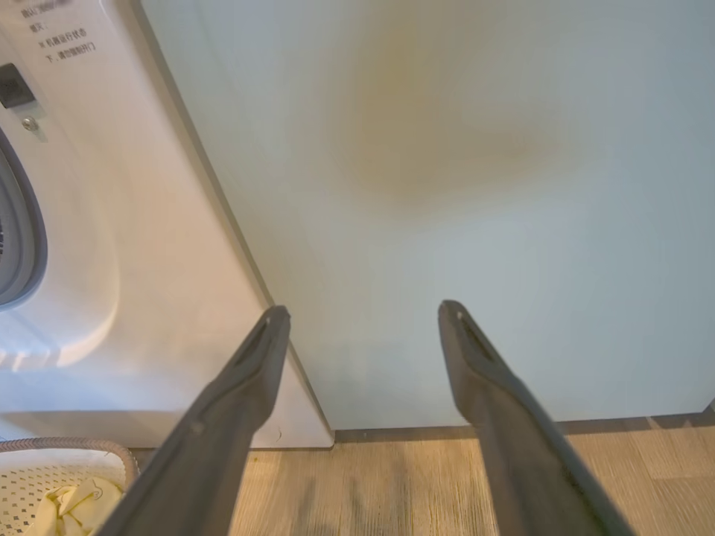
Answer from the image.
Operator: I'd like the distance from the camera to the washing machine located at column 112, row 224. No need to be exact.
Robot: Around 25 centimetres
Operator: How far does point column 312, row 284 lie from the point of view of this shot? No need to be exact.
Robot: Around 27 centimetres
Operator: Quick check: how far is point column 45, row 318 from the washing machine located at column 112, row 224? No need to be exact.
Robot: Around 19 centimetres
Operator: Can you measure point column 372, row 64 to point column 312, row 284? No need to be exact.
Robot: Around 15 centimetres
